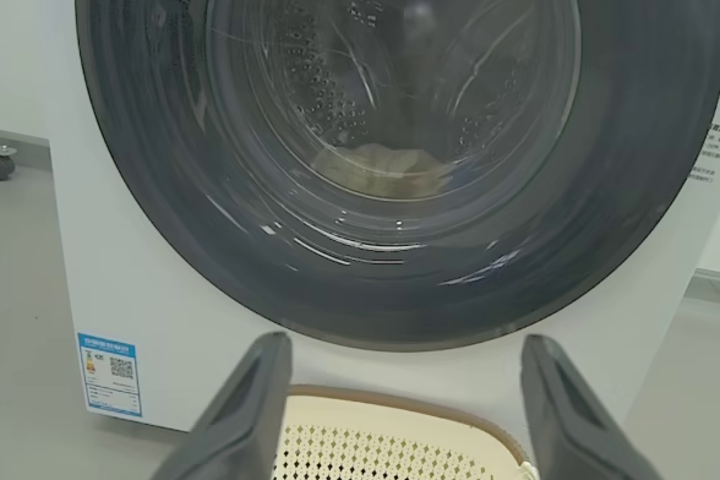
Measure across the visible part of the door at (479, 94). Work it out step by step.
Real size ≈ 46.4 cm
Endpoints: (90, 94), (719, 94)
Apparent size = 719 − 90 = 629 px
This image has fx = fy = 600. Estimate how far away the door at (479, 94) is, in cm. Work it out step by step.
Distance from the camera = focal length × real size / apparent size = 600 × 46.4 / 629 = 44.3 cm
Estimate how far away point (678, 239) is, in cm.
50.2
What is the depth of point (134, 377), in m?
0.649
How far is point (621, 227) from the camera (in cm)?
46.4
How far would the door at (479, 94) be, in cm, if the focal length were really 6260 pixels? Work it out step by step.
Distance from the camera = focal length × real size / apparent size = 6260 × 46.4 / 629 = 461.8 cm
